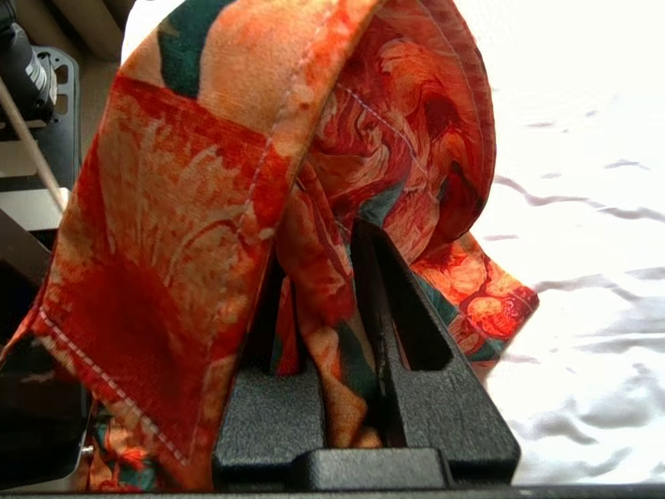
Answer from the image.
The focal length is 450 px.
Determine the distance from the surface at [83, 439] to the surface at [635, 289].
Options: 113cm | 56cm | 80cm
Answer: 56cm
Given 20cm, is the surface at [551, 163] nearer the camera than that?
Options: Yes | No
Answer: No
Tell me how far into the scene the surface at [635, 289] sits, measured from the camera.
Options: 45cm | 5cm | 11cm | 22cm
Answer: 45cm
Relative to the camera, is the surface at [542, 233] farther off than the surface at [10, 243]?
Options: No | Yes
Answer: Yes
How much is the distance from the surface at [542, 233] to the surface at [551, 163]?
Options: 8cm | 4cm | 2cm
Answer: 8cm
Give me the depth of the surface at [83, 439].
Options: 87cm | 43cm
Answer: 43cm
